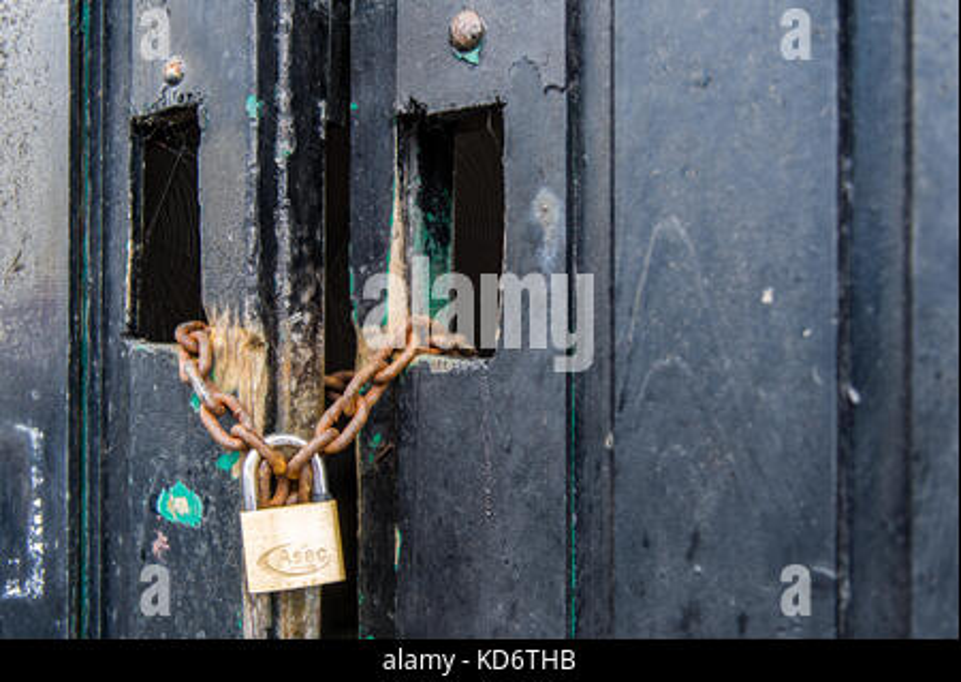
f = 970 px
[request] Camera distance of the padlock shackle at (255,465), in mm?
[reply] Somewhere near 422 mm.
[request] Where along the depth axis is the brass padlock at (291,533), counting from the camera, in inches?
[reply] That's 16.3 in.
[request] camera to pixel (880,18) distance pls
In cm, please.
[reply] It's 39.2 cm away.
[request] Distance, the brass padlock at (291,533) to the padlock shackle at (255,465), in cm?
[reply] I'd say 3.4 cm.
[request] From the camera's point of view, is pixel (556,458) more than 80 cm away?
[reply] nope
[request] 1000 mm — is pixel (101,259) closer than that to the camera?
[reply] yep
